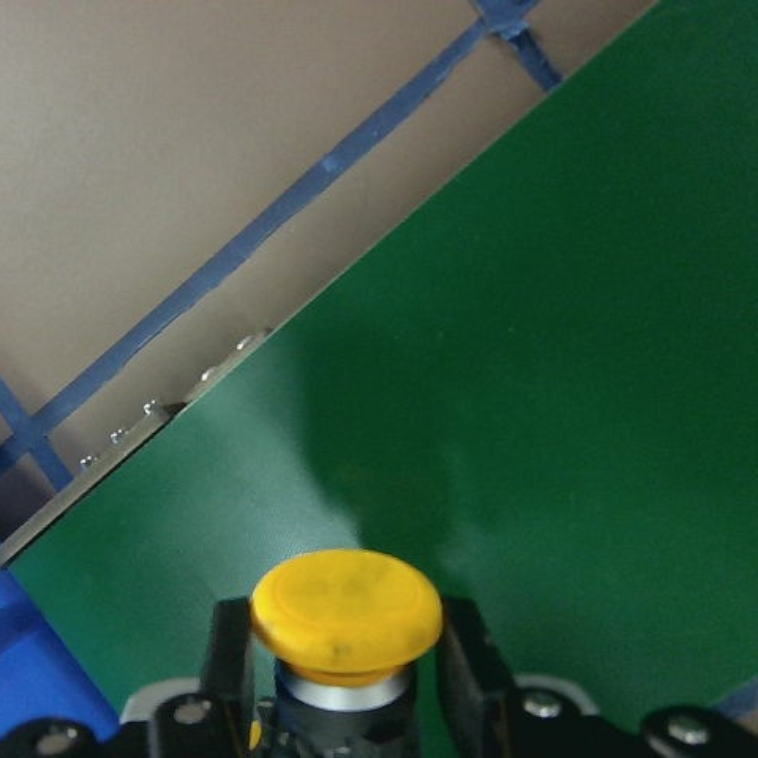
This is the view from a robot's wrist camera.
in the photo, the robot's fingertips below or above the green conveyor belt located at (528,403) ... below
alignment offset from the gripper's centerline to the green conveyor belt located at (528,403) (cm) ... 5 right; 5 up
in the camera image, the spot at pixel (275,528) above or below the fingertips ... above
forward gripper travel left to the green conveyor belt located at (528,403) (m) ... 0.04
